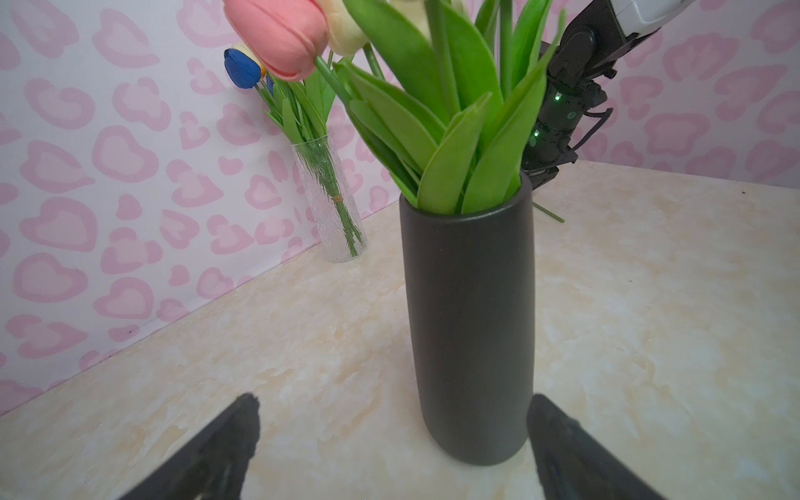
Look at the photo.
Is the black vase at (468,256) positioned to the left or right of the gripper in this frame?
right
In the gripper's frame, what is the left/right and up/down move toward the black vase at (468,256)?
right by 0.039 m; up by 0.026 m
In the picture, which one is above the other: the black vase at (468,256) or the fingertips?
the black vase at (468,256)
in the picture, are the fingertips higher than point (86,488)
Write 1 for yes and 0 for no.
1
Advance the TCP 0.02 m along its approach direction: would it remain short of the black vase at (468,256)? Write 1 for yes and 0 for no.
1
